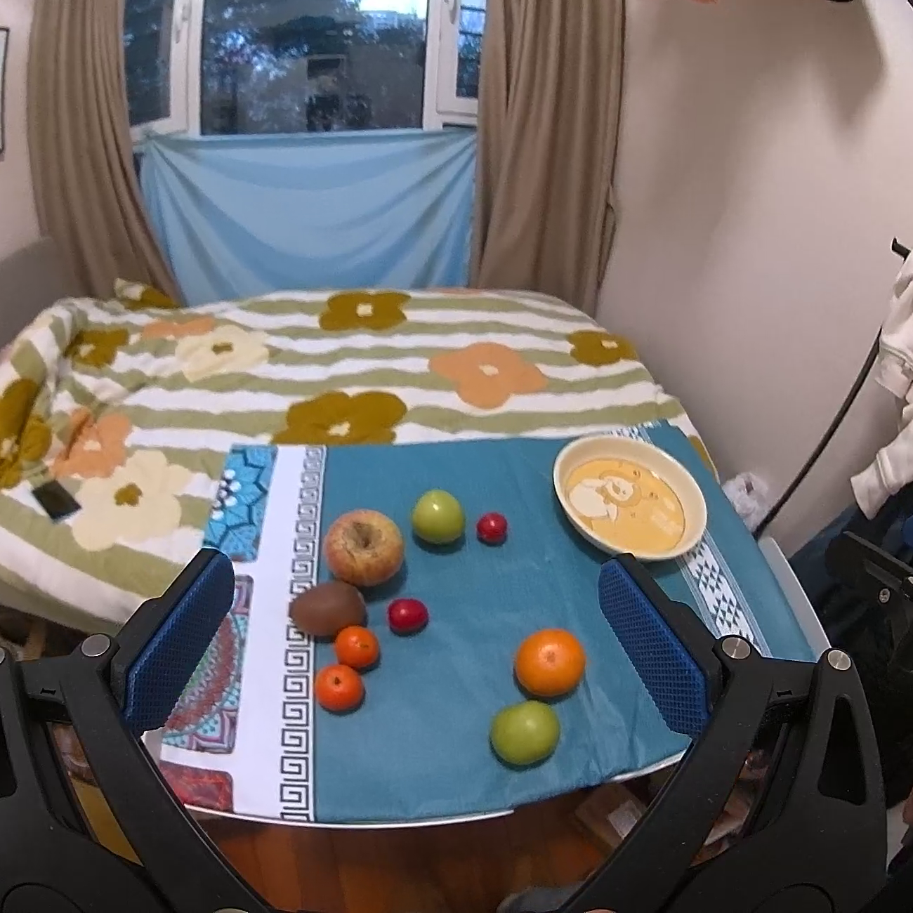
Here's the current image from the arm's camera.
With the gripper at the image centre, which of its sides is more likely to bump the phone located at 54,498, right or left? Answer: left
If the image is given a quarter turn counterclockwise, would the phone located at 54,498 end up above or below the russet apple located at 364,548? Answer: below
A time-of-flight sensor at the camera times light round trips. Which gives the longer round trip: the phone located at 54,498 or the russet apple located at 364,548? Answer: the phone
